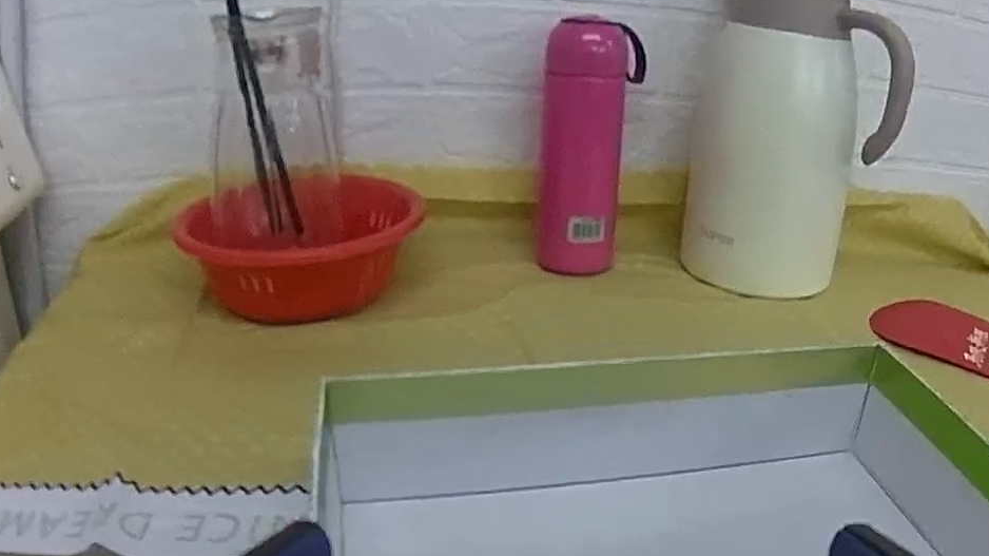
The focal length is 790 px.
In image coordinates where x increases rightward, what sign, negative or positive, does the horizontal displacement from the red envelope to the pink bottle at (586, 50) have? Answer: negative
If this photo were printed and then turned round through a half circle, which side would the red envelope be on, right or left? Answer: left
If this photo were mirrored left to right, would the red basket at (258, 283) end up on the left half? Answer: no
